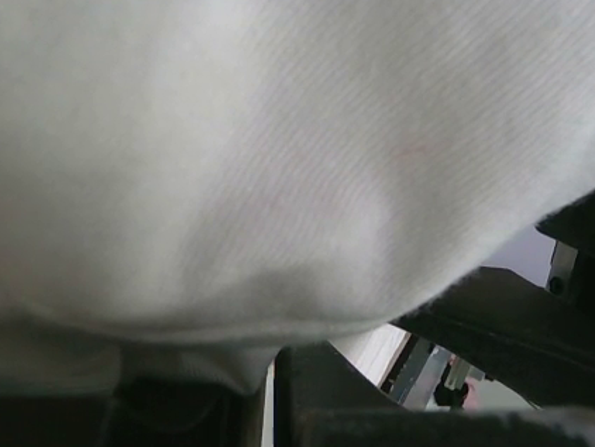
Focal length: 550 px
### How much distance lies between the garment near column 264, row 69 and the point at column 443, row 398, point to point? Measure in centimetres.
The distance is about 243.6 centimetres.

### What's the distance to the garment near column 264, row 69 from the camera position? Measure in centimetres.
Maybe 5.8 centimetres.

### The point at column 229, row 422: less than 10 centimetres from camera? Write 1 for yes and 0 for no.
1

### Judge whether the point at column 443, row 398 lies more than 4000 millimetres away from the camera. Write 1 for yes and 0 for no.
0

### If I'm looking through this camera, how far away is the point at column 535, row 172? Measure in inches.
It's roughly 2.5 inches from the lens.

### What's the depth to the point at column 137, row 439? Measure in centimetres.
It's about 3.7 centimetres away.

